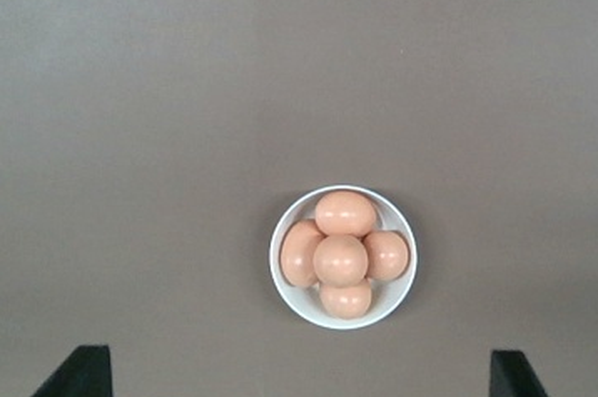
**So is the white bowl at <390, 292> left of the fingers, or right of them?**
right

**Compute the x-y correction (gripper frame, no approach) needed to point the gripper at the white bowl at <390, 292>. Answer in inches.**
1.9 in to the right and 4.7 in down

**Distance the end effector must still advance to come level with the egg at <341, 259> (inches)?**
13.2 in

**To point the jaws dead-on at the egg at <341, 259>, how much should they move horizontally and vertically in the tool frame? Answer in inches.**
0.3 in to the right and 3.3 in down

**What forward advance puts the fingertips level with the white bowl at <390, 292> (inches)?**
14.2 in

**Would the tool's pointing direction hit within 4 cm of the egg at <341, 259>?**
no

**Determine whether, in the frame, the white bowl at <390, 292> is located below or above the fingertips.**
above

